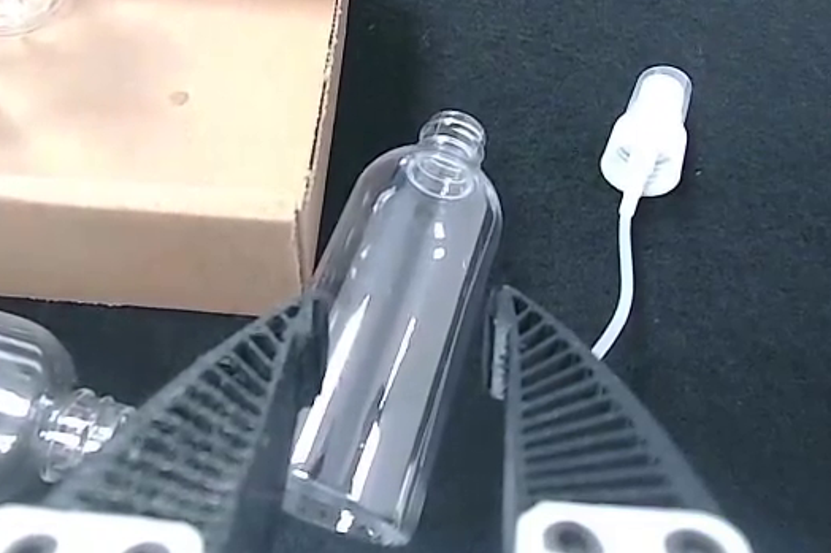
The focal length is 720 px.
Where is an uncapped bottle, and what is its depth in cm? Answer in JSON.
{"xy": [411, 216], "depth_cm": 17.9}
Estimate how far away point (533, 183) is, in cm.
22.8
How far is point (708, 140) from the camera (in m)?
0.24
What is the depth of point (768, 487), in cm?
17.8
